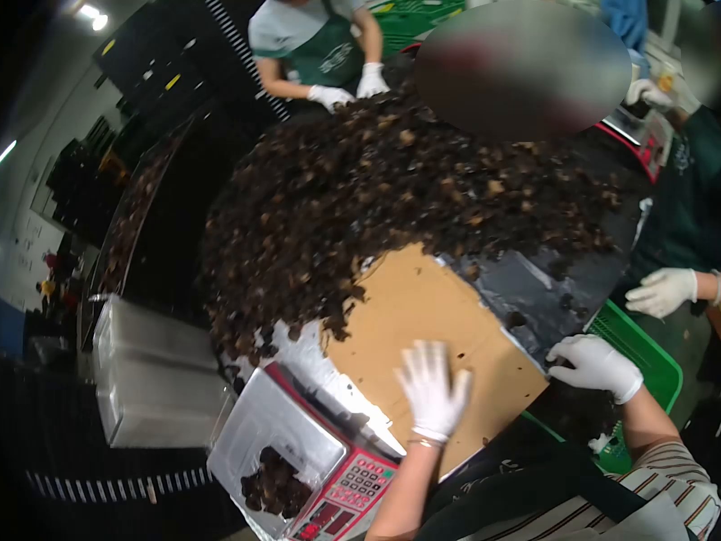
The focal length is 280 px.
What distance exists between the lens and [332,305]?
52.5cm

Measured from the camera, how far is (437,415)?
34.1 centimetres

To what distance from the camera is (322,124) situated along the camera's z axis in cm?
58.4

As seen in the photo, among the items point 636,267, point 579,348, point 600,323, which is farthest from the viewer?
point 600,323

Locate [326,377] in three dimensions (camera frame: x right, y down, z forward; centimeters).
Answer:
(-7.0, 20.0, 49.6)

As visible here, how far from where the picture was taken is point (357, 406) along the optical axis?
18.24 inches

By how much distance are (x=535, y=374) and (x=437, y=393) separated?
0.588ft

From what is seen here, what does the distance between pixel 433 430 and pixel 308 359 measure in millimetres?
284

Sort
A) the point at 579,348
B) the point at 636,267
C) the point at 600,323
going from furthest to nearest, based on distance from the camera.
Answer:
the point at 600,323 → the point at 636,267 → the point at 579,348

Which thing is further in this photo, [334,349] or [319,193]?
[319,193]

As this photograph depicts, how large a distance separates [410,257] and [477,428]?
33.6 cm

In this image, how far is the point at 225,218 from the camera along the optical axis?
56.4 centimetres

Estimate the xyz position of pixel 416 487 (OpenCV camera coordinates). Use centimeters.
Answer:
(6.4, 30.1, 29.1)

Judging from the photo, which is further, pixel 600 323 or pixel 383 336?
pixel 600 323

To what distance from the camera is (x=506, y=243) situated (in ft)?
1.521

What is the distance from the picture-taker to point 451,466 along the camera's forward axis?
36.0cm

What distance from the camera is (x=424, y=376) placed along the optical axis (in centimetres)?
38.5

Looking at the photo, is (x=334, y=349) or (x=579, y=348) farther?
(x=334, y=349)

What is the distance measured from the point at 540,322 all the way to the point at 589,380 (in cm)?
17.3

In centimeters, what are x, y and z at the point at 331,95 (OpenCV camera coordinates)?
(-10.8, -52.1, 71.3)

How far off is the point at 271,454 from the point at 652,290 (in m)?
0.660

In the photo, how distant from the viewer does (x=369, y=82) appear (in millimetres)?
696

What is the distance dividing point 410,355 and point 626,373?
326 mm
